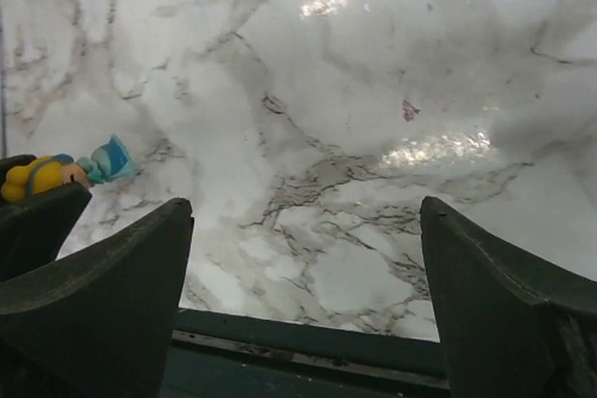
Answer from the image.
Depth of the small yellow-haired figurine seen at (110, 163) from the viewer, in cm? Leave out the unit.

23.6

How far sideways must you move the gripper to be aligned with the small yellow-haired figurine seen at (110, 163), in cm?

left 10.0

